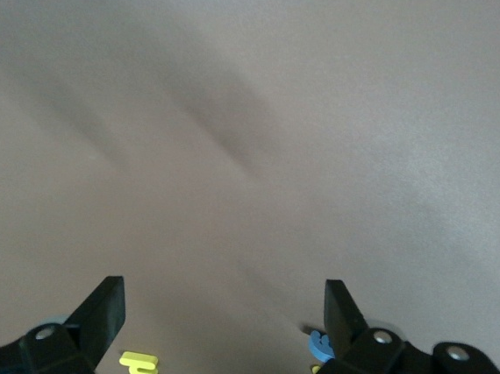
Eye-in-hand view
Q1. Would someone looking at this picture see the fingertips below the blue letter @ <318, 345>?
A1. no

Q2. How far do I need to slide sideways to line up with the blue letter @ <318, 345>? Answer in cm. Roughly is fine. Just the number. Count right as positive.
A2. +7

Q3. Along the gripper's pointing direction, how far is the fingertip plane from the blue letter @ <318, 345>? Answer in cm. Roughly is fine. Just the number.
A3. 10

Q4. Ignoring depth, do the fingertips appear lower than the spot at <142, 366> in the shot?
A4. no

